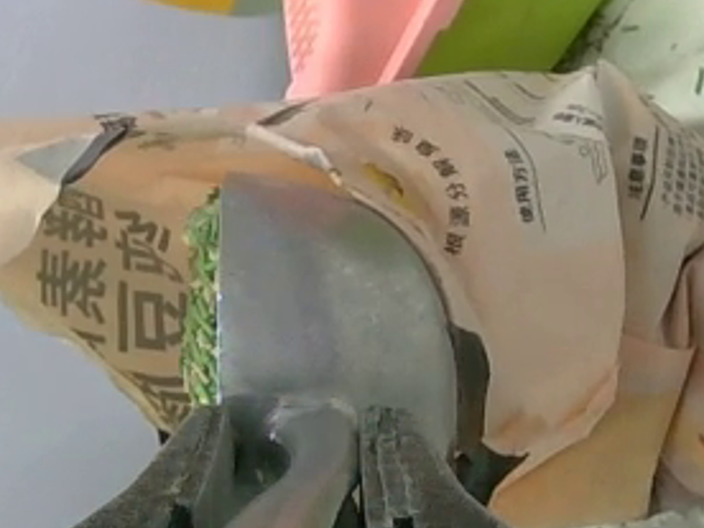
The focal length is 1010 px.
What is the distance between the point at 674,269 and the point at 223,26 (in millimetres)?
697

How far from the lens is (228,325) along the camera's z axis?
15.5cm

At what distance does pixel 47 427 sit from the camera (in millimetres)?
913

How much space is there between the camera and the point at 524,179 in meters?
0.242

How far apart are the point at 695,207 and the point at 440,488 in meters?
0.194

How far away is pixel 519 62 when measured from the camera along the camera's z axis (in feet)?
1.413

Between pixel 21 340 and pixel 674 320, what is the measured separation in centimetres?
73.1

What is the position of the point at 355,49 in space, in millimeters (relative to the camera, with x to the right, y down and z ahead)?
(2, -87, 414)

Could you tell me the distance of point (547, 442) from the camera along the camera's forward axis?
24.5cm

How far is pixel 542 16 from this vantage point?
410 mm

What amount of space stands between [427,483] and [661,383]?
18.2 cm

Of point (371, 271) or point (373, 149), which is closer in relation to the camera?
point (371, 271)

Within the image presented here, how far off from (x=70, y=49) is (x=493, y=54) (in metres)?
0.553

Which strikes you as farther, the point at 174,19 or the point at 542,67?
the point at 174,19

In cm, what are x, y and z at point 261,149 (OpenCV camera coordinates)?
(-2.0, -2.5, 21.8)

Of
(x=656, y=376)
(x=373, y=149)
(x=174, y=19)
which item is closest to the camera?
(x=373, y=149)

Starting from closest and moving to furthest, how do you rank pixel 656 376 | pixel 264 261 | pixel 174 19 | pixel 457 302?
pixel 264 261
pixel 457 302
pixel 656 376
pixel 174 19

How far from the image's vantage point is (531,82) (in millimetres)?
290

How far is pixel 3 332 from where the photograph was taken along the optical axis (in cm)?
89.0

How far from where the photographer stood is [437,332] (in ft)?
0.567

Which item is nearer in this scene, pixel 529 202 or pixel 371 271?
pixel 371 271

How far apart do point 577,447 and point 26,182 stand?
15.9cm

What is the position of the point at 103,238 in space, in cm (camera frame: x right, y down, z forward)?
(-5.5, -0.5, 22.1)
